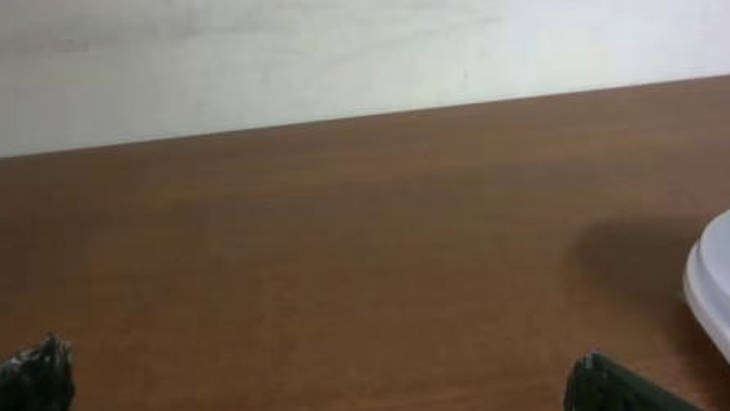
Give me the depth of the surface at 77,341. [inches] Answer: Approximately 13.6 inches.
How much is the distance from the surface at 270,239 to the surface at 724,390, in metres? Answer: Around 0.304 metres, point to point.
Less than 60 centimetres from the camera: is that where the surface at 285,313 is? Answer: Yep
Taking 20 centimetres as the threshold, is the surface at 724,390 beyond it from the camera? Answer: Yep
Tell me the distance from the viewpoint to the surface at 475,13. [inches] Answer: The surface at 475,13 sits about 22.5 inches away.
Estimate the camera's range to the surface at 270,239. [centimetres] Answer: Approximately 42.8 centimetres.
